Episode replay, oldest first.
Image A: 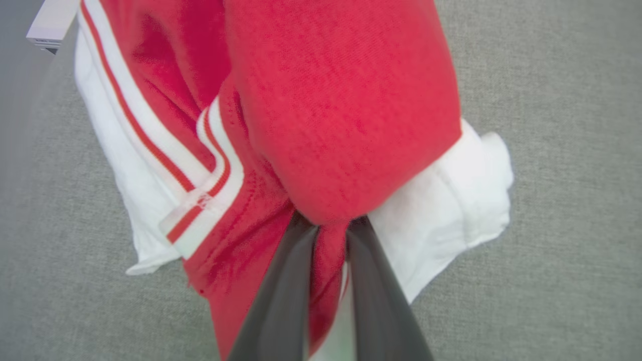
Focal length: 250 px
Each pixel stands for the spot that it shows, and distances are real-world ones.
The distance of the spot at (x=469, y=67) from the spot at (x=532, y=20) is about 5.5 cm.
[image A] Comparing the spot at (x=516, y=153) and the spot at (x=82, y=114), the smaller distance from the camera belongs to the spot at (x=516, y=153).
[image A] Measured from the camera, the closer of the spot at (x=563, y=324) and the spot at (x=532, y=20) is the spot at (x=563, y=324).
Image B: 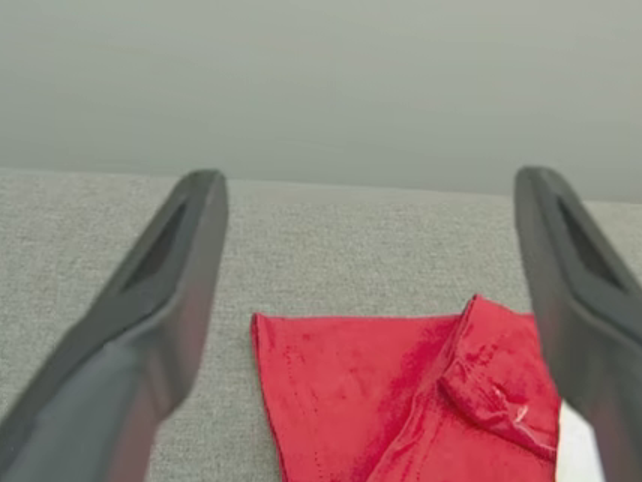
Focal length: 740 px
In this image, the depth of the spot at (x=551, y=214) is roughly 9.3 cm.
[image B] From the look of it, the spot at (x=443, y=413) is 30.5 cm from the camera.
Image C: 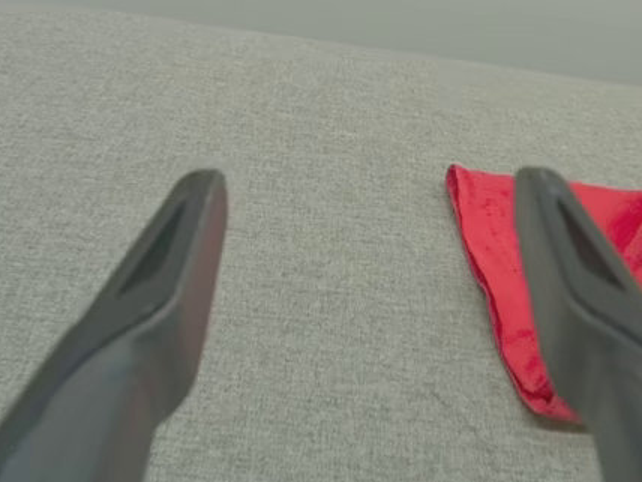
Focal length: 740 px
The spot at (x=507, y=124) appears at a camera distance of 38.1 cm.
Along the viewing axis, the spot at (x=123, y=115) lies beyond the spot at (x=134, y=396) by 26.6 cm.
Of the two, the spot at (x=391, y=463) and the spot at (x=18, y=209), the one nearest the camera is the spot at (x=391, y=463).
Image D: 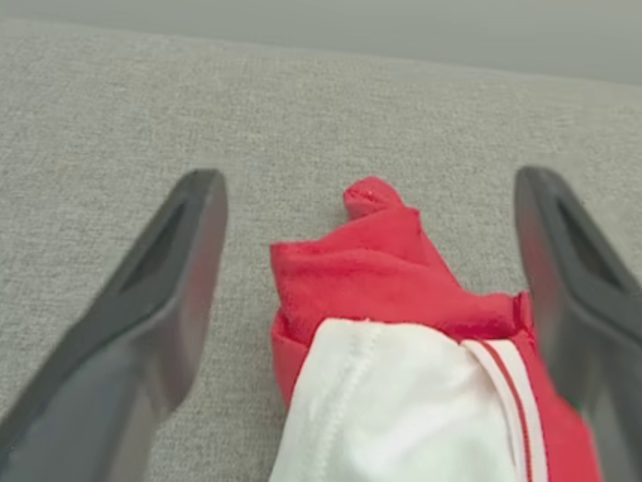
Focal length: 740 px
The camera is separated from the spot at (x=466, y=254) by 29.8 cm.
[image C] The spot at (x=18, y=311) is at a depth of 25.2 cm.
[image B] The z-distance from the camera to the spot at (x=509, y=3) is 63.5 cm.
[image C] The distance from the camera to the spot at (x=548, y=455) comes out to 23.4 cm.
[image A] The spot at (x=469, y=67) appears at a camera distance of 13.0 cm.
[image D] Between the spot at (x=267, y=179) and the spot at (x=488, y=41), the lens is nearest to the spot at (x=267, y=179).
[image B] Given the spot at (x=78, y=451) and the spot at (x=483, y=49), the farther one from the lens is the spot at (x=483, y=49).
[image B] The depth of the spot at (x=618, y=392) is 7.4 cm.
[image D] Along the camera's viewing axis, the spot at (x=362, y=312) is 21.3 cm out.
